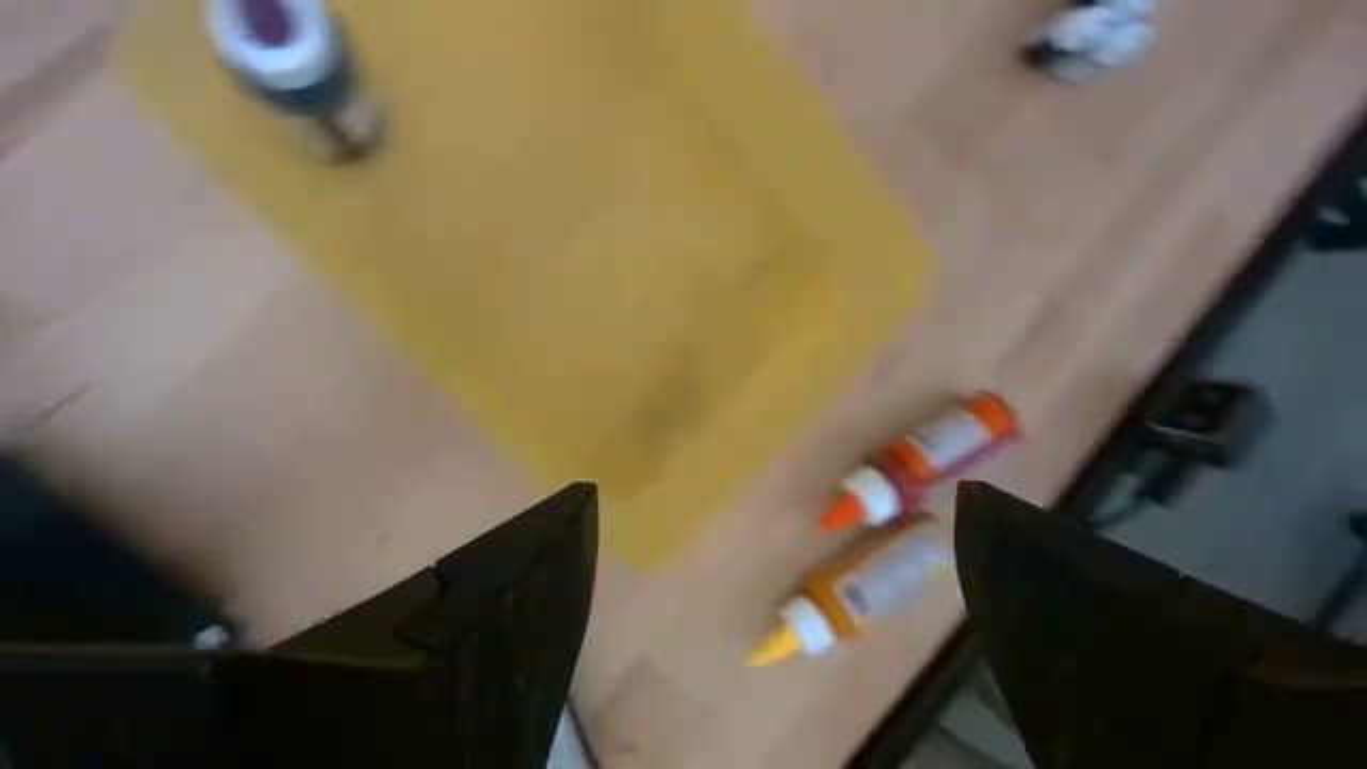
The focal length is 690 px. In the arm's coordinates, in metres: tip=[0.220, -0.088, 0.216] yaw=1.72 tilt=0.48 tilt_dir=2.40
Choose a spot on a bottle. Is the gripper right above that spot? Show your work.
Bottle: at (876, 579)
Going straight down, the gripper lands at: (530, 410)
Gap right in the image ≈ 0.164 m
Gap up in the image ≈ -0.088 m
Image right, in the arm's axes = (cos(yaw), sin(yaw)) = (cos(1.72), sin(1.72)) = (-0.149, 0.989)
Image up, in the arm's axes = (-sin(yaw), cos(yaw)) = (-0.989, -0.149)
Move = gap right × image right + gap up × image up = 0.164 × (-0.149, 0.989) + (-0.088) × (-0.989, -0.149) = (0.063, 0.175) m
Goal = tip + move = (0.220, -0.088) + (0.063, 0.175) = (0.283, 0.087) m
Length of the move = √(0.063² + 0.175²) = 0.186 m
Lined up (within 0.02 m)? 0.186 ≥ 0.02, so no
